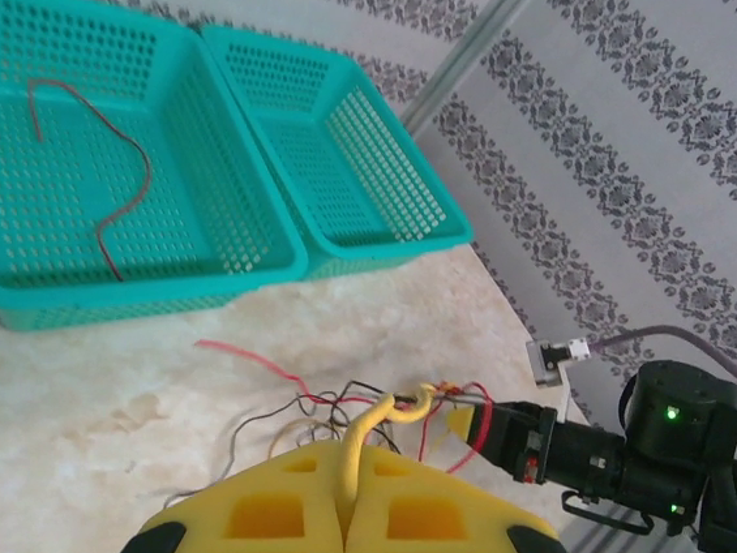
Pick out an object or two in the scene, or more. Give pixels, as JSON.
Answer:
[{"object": "yellow cable", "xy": [355, 449]}]

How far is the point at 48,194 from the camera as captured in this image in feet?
1.522

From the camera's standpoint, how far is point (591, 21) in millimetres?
763

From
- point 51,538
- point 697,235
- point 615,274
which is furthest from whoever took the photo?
point 615,274

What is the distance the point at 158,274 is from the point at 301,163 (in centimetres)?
30.2

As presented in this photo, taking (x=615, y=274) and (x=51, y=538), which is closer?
(x=51, y=538)

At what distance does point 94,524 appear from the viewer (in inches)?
13.44

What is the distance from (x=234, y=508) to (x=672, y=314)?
2.616 feet

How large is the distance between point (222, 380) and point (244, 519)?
16.26 inches

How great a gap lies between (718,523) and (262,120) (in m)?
0.666

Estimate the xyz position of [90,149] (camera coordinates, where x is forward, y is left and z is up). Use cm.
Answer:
(52.2, 29.2, 13.4)

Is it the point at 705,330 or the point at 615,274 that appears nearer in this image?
the point at 705,330

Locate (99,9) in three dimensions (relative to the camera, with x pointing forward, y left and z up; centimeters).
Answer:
(50.4, 27.2, 27.1)

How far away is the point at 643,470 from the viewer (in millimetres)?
409

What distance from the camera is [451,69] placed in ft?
3.000

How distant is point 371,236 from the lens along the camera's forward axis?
2.327 feet

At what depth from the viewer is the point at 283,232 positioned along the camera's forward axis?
469 mm

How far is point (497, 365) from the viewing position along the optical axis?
2.322ft
